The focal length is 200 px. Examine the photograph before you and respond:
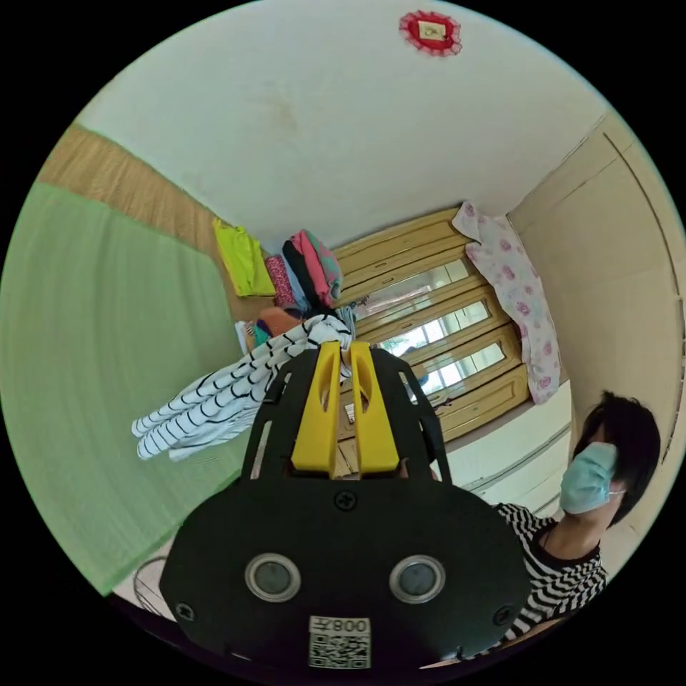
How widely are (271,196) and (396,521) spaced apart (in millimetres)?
996

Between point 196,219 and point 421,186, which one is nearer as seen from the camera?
point 196,219

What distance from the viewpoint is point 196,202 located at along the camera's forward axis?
0.500 m

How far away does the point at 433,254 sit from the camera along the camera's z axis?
1.229 m

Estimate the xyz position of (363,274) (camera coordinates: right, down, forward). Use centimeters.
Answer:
(12.2, -51.0, 130.3)

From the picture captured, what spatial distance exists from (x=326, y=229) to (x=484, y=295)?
116.6cm

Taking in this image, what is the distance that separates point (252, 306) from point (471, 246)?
56.61 inches

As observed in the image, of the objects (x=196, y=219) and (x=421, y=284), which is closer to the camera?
(x=196, y=219)

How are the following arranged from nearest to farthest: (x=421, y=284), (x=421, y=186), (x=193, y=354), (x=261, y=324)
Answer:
1. (x=193, y=354)
2. (x=261, y=324)
3. (x=421, y=186)
4. (x=421, y=284)

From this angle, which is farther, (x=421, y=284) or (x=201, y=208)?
(x=421, y=284)

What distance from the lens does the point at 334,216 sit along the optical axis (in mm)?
985

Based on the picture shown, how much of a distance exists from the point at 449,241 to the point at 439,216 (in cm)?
22.3

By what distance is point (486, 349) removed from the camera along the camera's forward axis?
1.240m

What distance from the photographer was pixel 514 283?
108.4 centimetres

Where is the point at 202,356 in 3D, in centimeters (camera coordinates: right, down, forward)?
(-35.2, 1.6, 42.3)

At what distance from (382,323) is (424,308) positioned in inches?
11.99

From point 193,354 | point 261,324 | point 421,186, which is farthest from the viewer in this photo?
point 421,186

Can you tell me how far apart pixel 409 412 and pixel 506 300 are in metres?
1.530

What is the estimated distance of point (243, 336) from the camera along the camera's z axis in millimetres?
601

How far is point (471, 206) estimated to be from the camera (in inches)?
43.43

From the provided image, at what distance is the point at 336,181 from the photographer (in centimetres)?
71.6

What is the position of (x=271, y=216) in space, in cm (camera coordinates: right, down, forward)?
(-35.0, -63.5, 79.9)

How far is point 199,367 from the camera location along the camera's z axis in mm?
402
